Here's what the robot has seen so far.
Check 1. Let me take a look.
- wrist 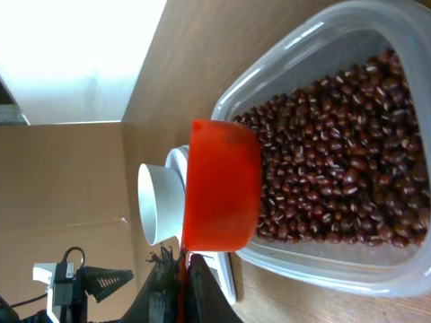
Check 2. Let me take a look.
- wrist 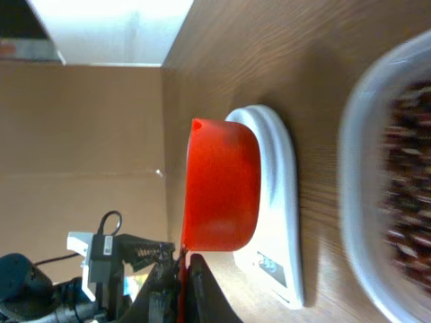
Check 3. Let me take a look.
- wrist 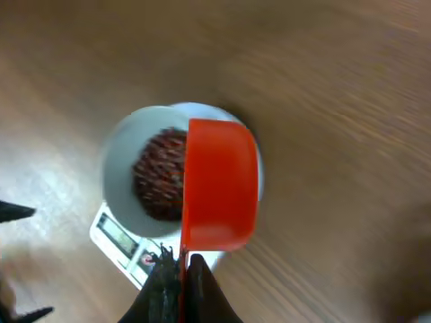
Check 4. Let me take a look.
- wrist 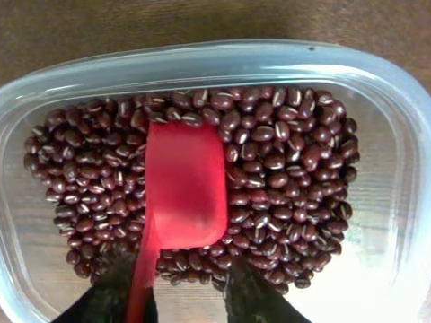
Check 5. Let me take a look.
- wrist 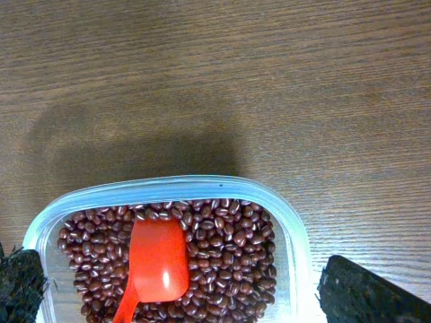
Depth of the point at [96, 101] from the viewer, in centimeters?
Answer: ~22.0 cm
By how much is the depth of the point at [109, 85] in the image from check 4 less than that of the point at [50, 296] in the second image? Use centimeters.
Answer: 24.7 cm
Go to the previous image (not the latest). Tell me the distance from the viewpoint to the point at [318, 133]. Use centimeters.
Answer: ~11.2 cm
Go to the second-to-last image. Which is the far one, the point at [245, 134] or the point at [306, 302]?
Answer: The point at [306, 302]
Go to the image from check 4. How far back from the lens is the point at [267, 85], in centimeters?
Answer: ~10.3 cm
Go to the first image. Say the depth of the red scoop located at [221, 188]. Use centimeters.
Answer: ~10.2 cm
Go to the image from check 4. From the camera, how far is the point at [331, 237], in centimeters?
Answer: ~13.2 cm
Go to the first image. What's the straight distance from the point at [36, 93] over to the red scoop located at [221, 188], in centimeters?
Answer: ~97.2 cm
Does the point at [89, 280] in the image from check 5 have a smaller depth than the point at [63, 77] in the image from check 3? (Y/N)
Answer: Y
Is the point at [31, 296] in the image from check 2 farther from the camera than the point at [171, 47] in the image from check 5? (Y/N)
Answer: Y
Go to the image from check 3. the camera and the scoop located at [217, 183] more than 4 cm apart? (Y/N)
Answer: Y
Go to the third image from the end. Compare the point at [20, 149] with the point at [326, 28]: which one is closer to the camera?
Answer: The point at [326, 28]
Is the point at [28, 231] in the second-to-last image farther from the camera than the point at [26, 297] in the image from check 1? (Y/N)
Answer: N
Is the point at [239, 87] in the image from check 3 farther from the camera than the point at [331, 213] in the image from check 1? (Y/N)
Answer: Y
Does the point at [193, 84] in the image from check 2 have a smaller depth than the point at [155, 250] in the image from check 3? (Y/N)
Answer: N
